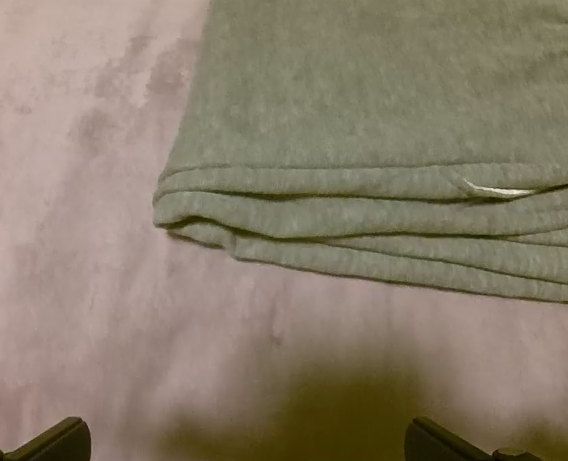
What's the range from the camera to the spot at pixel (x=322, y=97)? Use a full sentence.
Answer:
The camera sees the spot at pixel (x=322, y=97) at a depth of 0.30 m.
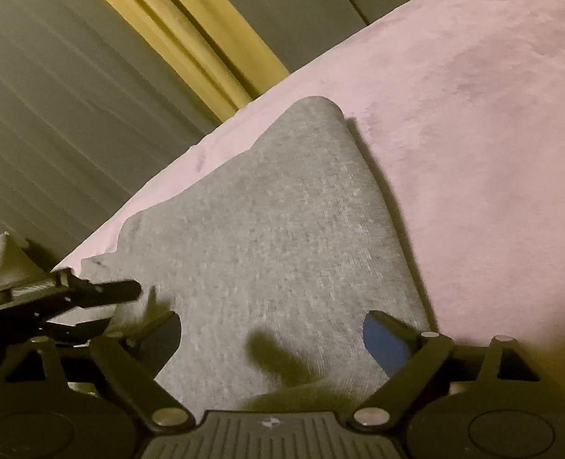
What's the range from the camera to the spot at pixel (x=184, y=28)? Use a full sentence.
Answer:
The camera sees the spot at pixel (x=184, y=28) at a depth of 1.00 m.
